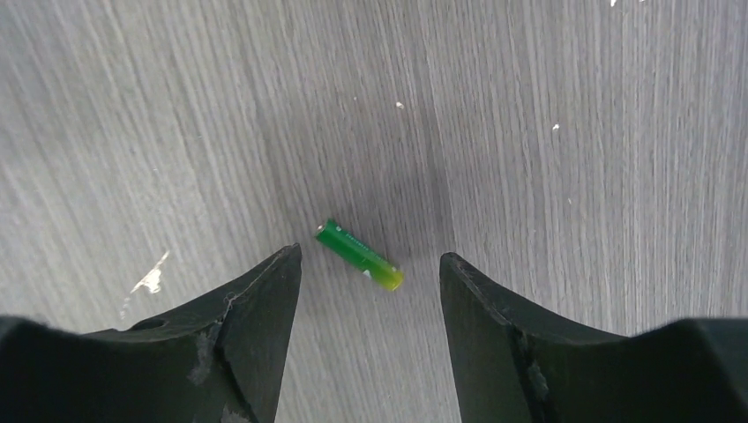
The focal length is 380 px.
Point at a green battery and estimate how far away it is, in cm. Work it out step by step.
Position in the image: (333, 235)
Endpoints: (319, 225), (399, 285)
Span in pixels = sqrt((399 - 319)^2 + (285 - 225)^2) = 100 px
Real span: about 4.5 cm
Distance from the camera = focal length * real span / span in pixels = 380 * 4.5 / 100 = 17.1 cm
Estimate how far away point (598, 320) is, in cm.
20.3
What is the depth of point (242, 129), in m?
0.151
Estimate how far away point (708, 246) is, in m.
0.203
